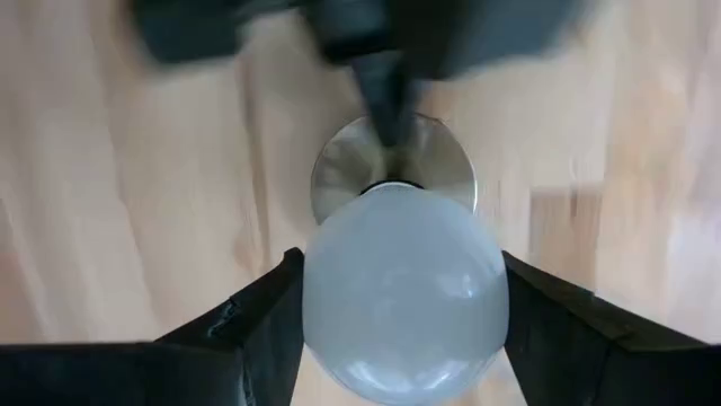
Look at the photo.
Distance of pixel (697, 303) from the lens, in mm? Depth: 235 millimeters.
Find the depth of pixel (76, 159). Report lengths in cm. Maybe 24.2 centimeters.
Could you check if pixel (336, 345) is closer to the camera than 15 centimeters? yes
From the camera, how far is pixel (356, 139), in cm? 21.6 centimeters.
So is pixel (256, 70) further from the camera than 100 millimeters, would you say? yes
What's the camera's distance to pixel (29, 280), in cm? Roughly 26.5 centimeters from the viewpoint.
